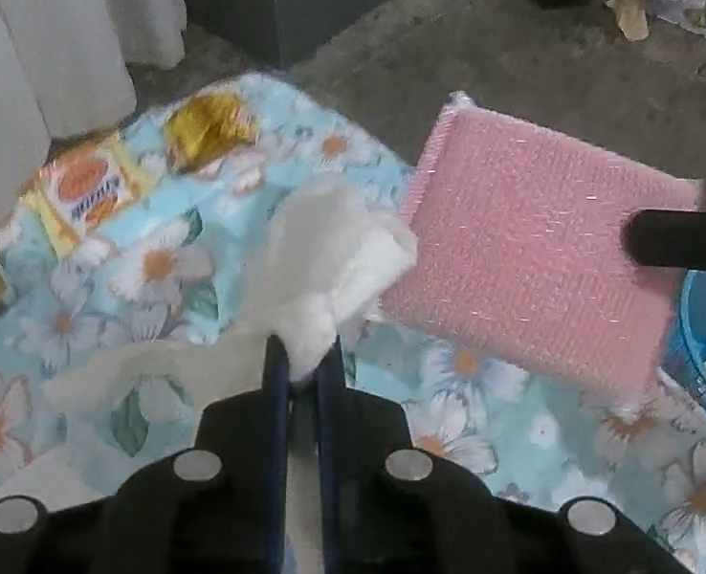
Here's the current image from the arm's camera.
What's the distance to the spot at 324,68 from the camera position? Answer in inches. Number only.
45.7
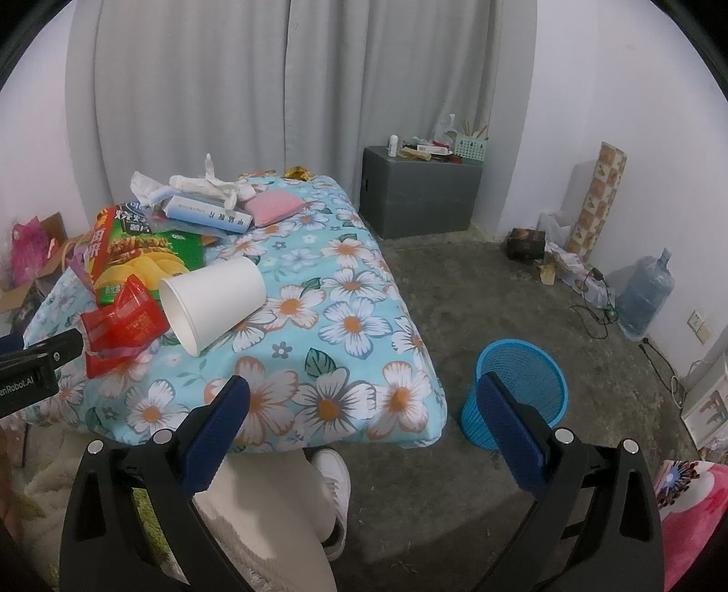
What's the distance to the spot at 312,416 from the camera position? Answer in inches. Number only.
7.8
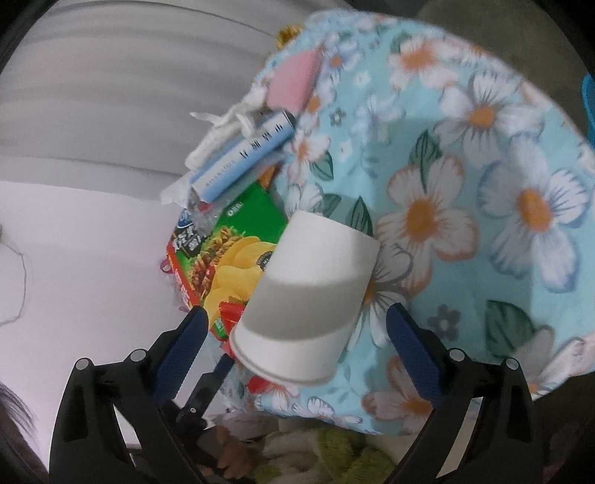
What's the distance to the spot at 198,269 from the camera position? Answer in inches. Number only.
8.2
